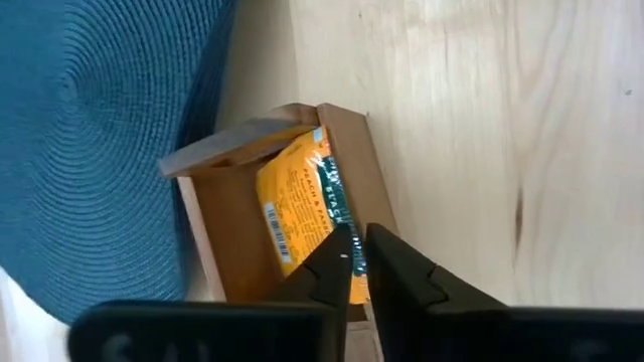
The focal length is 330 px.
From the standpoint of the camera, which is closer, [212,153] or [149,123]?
[212,153]

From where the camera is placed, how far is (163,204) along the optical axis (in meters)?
0.21

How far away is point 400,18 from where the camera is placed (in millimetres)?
149

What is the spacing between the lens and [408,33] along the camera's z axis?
5.83 inches

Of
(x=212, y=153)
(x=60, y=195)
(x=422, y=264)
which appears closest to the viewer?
(x=422, y=264)

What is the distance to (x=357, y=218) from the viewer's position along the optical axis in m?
0.12

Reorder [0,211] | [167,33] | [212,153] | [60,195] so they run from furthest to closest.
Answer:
[0,211]
[60,195]
[167,33]
[212,153]

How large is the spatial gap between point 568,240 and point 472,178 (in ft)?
0.14

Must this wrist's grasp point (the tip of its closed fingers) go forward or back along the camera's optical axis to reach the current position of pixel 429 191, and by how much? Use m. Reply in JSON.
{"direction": "forward", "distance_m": 0.041}

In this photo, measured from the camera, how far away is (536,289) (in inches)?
5.35

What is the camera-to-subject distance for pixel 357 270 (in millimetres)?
115

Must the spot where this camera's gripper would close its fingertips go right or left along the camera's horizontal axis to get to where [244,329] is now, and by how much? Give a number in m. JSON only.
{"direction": "left", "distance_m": 0.019}

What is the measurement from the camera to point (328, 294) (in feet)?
0.20

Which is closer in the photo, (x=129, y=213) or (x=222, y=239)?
(x=222, y=239)

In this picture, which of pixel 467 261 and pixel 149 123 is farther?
pixel 149 123

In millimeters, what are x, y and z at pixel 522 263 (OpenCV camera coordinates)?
(84, 34, 137)

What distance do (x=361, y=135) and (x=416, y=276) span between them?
85 millimetres

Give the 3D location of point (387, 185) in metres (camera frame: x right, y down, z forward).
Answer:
(0.030, 0.001, 0.157)

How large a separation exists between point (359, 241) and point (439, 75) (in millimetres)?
84

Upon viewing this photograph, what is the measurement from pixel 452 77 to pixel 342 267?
0.11 metres

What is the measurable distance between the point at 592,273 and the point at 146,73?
0.841 ft

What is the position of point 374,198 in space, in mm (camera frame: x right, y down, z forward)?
(21, 6, 138)

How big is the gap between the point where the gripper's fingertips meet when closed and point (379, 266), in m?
0.03

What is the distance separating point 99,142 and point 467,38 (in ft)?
0.80

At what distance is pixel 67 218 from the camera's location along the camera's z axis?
25.5 cm

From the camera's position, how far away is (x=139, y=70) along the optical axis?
0.685 ft

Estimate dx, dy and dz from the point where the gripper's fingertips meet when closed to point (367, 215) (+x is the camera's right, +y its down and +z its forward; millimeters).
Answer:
(6, -7, 15)
